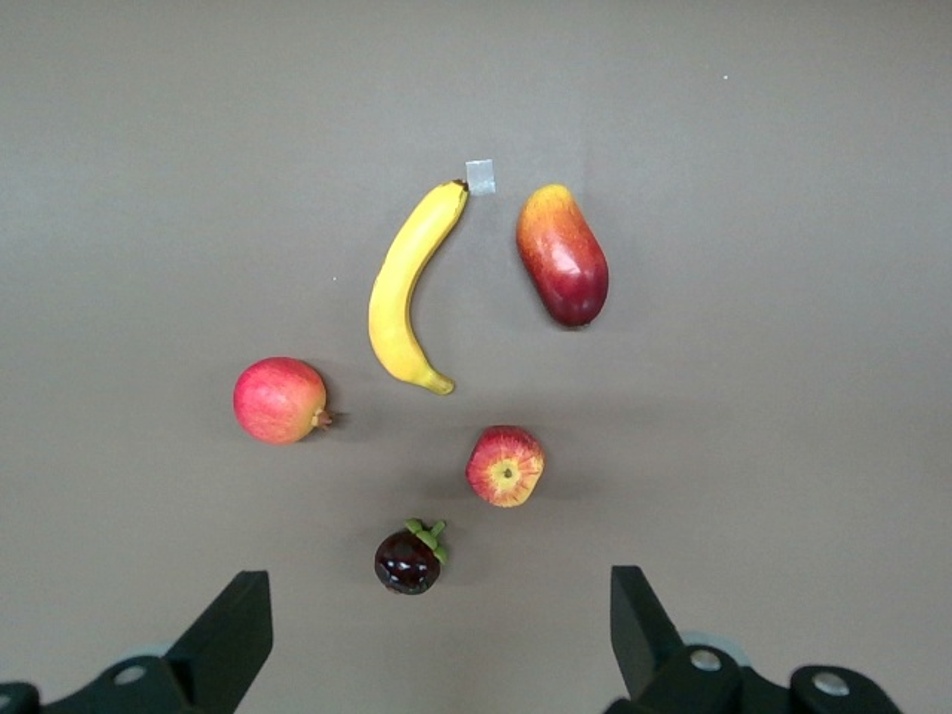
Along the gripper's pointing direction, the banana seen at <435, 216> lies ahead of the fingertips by 34 cm.
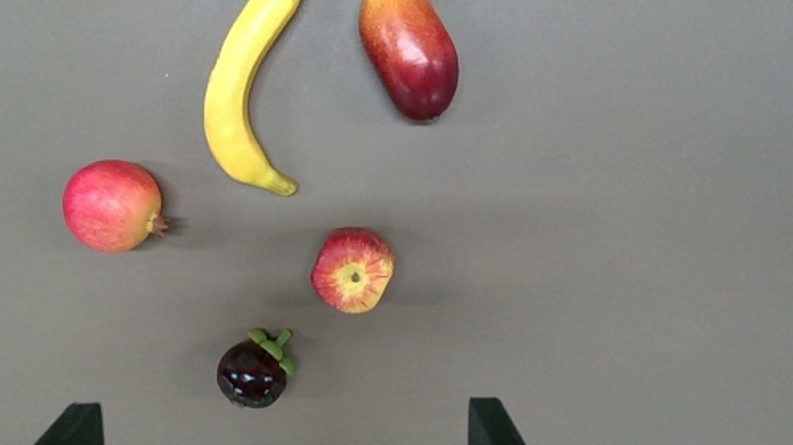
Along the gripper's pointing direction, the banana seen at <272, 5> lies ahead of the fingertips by 35 cm.
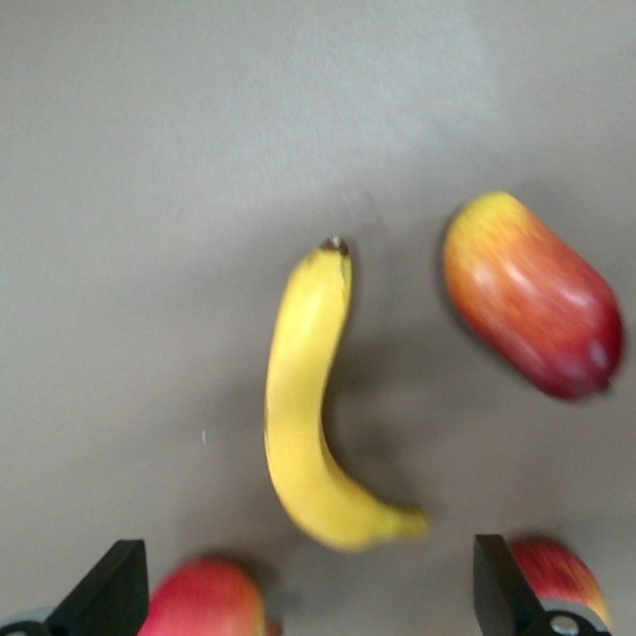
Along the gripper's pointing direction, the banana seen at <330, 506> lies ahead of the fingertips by 15 cm.
